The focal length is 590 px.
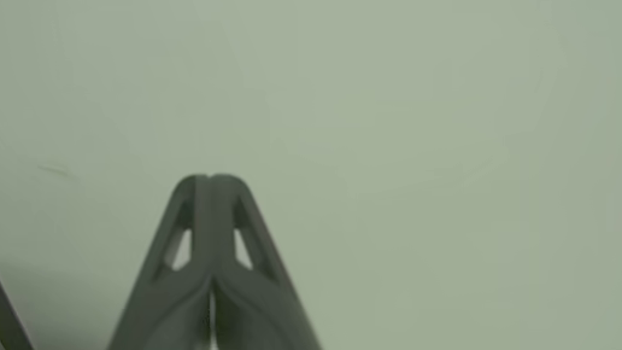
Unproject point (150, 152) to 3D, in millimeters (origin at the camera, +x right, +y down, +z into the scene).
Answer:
(-171, -22, 618)

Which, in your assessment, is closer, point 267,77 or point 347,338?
point 267,77

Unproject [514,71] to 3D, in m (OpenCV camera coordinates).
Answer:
(0.183, -0.094, 0.561)

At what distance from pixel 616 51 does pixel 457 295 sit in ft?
1.09

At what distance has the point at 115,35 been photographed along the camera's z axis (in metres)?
0.53

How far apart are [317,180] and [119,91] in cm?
22.7

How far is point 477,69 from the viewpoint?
22.10 inches

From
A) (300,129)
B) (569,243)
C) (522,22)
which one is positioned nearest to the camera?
(522,22)

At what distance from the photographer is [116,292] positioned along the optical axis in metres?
0.75

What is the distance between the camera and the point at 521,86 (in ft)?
1.87

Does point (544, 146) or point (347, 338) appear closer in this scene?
point (544, 146)

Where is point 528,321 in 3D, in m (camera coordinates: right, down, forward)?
(0.256, 0.173, 0.769)

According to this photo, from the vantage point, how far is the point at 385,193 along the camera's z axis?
0.65 m

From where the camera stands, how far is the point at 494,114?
590mm

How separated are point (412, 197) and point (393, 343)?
0.787 ft

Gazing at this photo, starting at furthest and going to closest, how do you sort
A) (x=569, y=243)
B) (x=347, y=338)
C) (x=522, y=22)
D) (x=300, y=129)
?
(x=347, y=338) > (x=569, y=243) > (x=300, y=129) > (x=522, y=22)

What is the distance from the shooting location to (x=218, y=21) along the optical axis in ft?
1.73

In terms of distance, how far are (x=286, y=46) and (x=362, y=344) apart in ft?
1.42

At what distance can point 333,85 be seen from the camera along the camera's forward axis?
1.871ft

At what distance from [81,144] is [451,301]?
0.47 meters

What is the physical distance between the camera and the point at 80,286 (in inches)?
29.48

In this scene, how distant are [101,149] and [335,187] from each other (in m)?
0.26

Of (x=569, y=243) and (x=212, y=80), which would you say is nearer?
(x=212, y=80)
